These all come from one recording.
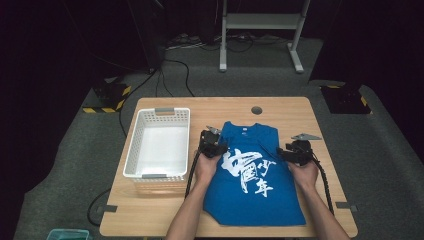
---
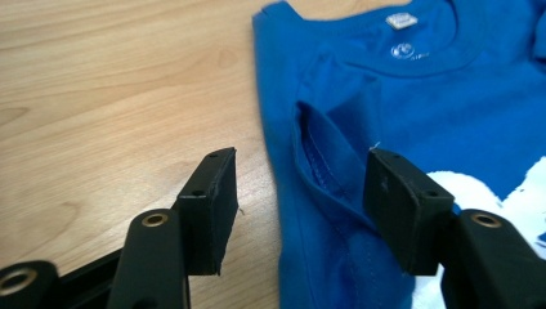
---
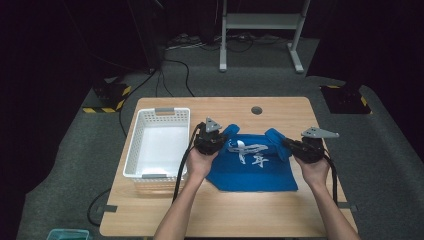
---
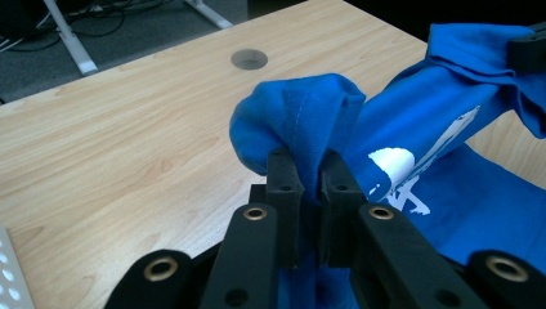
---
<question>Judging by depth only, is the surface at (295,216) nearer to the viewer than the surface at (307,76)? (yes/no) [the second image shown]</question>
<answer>Yes.</answer>
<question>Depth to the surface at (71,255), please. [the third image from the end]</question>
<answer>4.3 inches.</answer>
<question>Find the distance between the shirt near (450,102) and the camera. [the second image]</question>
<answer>5.8 inches.</answer>
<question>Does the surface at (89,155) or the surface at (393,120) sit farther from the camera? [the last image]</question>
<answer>The surface at (89,155).</answer>
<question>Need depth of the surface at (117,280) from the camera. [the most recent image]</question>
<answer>7.9 inches.</answer>
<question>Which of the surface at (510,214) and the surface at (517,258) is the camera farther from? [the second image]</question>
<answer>The surface at (510,214).</answer>
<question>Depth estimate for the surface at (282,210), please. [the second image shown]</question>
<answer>4.7 inches.</answer>
